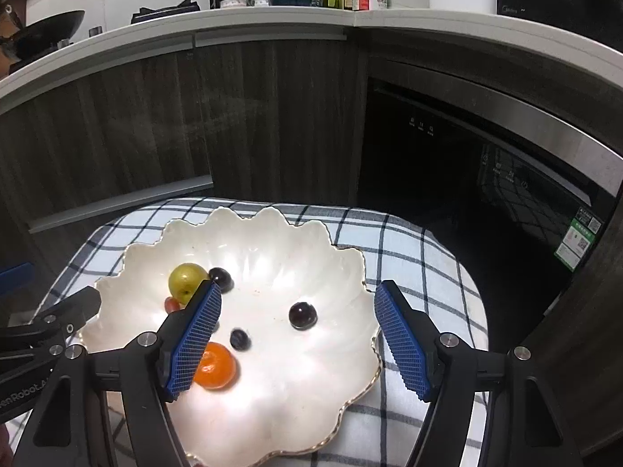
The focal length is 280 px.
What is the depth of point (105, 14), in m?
0.673
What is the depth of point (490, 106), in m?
0.333
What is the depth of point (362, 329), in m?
0.221
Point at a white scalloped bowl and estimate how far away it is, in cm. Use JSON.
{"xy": [294, 386], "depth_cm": 21.4}
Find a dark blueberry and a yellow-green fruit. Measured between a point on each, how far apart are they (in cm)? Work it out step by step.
Dark blueberry: pixel (302, 314), depth ≈ 26.2 cm
Yellow-green fruit: pixel (185, 279), depth ≈ 26.8 cm
Offset across the image ≈ 12.6 cm
Depth offset = 26.8 - 26.2 = 0.6 cm
Straight-line distance = √(offset across the image² + depth offset²) = √(12.6² + 0.6²) = 12.6 cm
